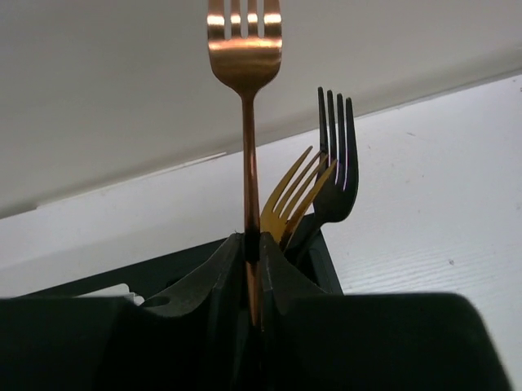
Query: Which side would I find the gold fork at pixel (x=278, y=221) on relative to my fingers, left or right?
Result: Right.
